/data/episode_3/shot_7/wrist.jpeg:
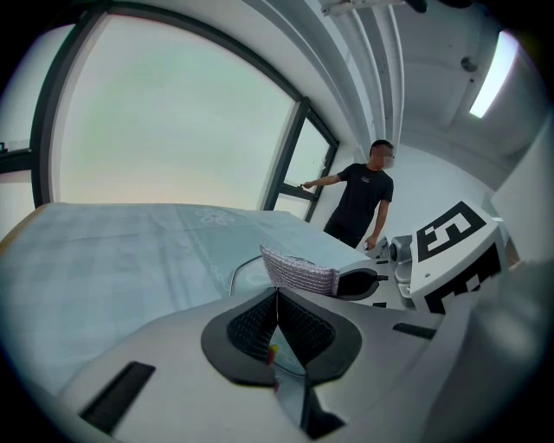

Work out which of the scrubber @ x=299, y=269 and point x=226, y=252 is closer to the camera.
the scrubber @ x=299, y=269

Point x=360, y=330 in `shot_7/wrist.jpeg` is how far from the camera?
about 44 millimetres

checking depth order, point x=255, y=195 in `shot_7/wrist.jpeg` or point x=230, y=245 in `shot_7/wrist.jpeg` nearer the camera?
point x=230, y=245 in `shot_7/wrist.jpeg`

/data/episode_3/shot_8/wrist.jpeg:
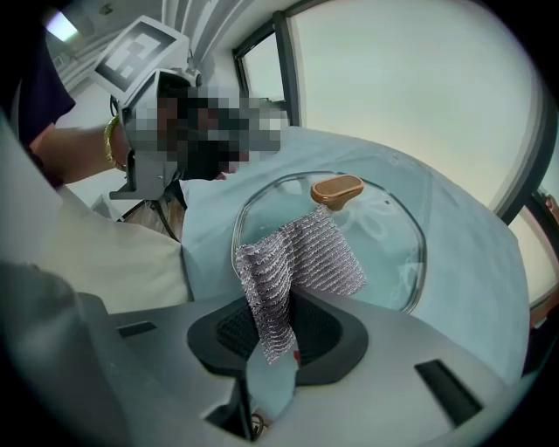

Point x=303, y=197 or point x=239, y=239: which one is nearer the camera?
point x=239, y=239

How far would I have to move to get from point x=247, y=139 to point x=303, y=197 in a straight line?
about 167 millimetres

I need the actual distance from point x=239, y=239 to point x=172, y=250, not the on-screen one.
about 116 millimetres

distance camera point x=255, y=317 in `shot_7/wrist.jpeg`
about 72 millimetres

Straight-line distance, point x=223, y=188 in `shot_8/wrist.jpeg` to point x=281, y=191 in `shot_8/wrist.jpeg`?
about 151 millimetres

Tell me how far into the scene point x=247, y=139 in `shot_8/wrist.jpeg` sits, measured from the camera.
about 105 millimetres

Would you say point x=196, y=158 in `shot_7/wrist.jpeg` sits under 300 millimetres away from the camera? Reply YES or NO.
NO

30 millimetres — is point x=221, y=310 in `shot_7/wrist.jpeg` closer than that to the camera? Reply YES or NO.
NO

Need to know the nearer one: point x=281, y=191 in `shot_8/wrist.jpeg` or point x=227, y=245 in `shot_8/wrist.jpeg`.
point x=227, y=245 in `shot_8/wrist.jpeg`

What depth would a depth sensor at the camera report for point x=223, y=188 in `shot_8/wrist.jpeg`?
about 313 millimetres

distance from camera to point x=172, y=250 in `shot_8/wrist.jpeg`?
about 178 millimetres

